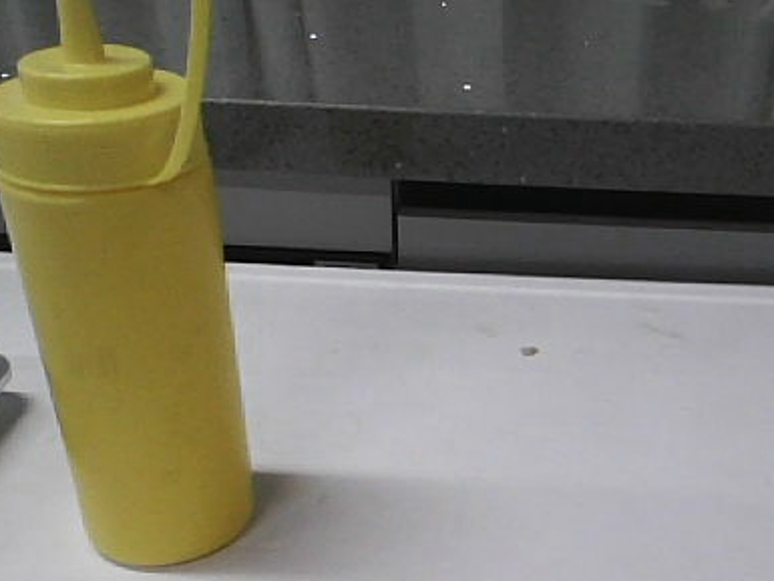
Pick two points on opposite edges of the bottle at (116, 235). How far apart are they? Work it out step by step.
Real span ~ 17.5 cm
Edges: (112, 45), (124, 564)
Span in the image = sqrt((124 - 112)**2 + (564 - 45)**2) = 519 px
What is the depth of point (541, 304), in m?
0.55
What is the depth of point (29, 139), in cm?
27.5
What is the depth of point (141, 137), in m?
0.28
